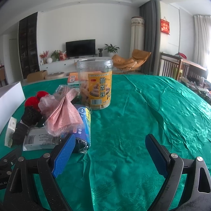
Prompt: Which has more distance from the camera: pixel (76, 101) or pixel (41, 57)? Tell me briefly.
Response: Pixel (41, 57) sits farther back.

Prompt: Which has more distance from the camera: pixel (164, 87) or pixel (143, 124)? Tell me briefly.
Response: Pixel (164, 87) sits farther back.

Prompt: Which has more distance from the camera: pixel (54, 29) or pixel (58, 181)? Tell me briefly.
Response: Pixel (54, 29) sits farther back.

